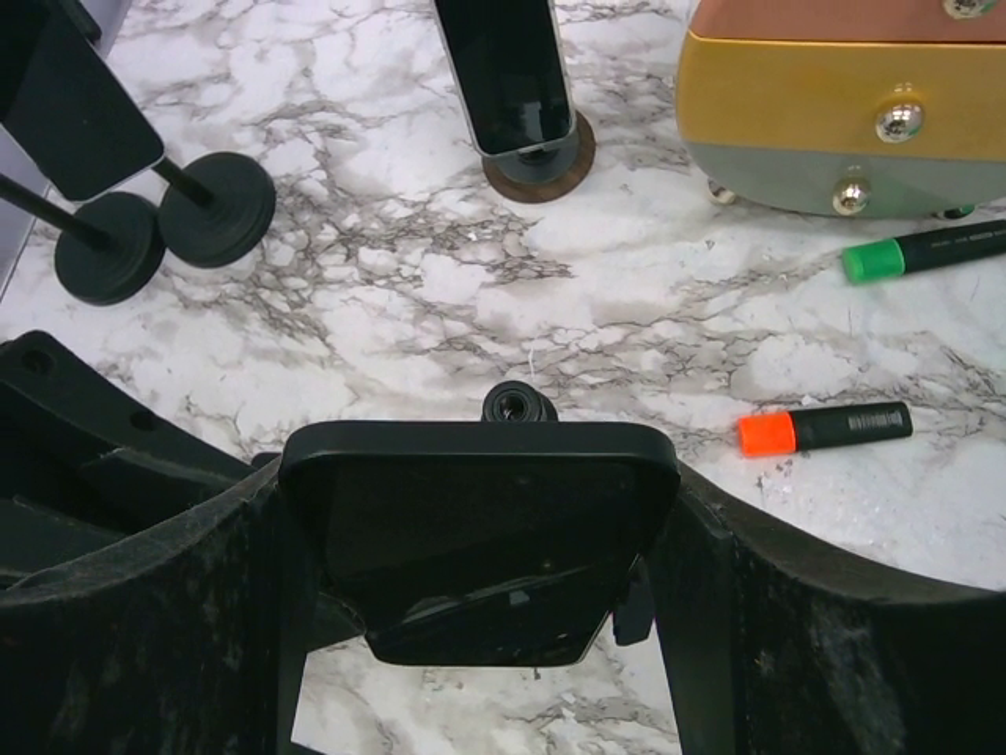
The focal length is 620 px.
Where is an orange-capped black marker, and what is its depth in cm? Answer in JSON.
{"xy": [794, 431], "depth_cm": 39.9}
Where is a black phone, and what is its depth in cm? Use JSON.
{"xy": [500, 43], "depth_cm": 39.9}
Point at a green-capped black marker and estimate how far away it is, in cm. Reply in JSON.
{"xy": [917, 252], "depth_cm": 41.2}
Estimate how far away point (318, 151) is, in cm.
55.9
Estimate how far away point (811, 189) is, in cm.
40.4
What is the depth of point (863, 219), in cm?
44.1
